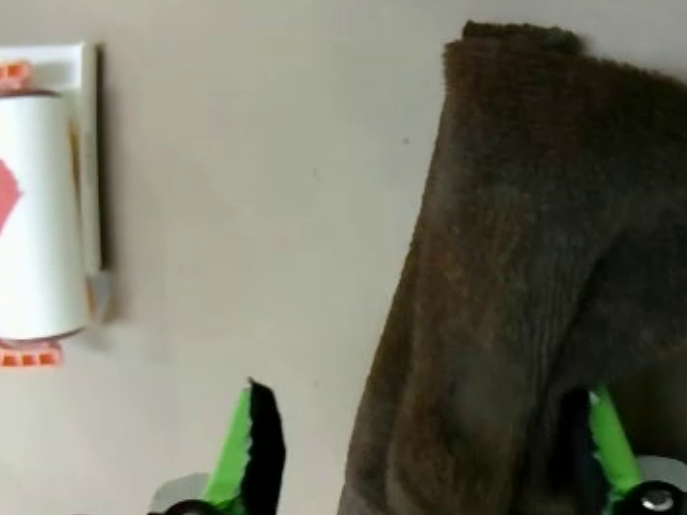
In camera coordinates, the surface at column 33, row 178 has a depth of 28.0 centimetres.
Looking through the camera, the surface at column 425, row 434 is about 16.1 centimetres away.
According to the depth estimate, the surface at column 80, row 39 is 32.3 centimetres from the camera.
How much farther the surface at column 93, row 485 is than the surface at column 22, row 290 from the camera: 7.5 centimetres.
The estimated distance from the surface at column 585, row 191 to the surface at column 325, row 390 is 14.8 centimetres.
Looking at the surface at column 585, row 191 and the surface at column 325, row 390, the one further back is the surface at column 325, row 390.
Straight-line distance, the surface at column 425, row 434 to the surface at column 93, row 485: 26.4 centimetres.
